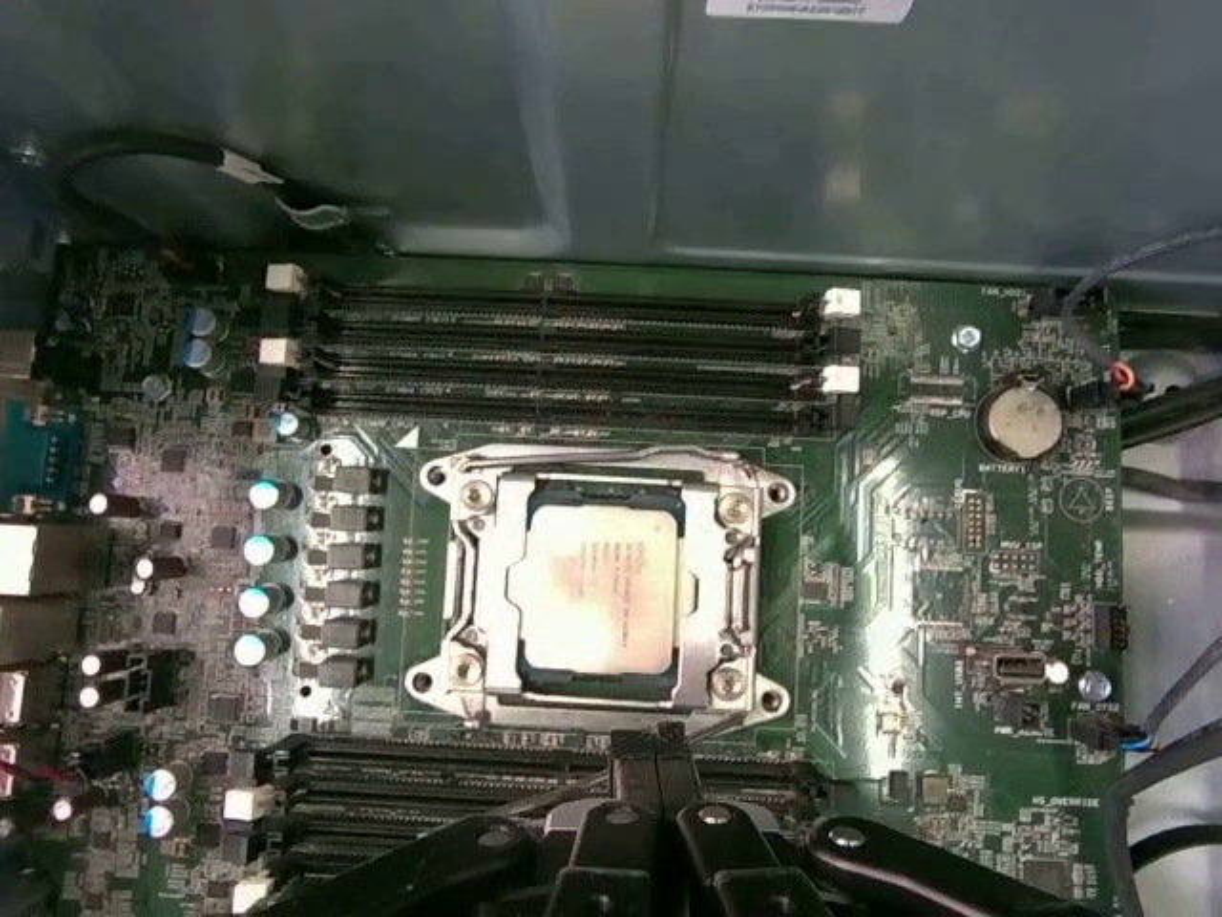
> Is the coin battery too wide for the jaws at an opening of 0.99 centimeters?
Yes
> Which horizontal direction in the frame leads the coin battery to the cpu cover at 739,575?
Left
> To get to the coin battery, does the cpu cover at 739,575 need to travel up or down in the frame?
Up
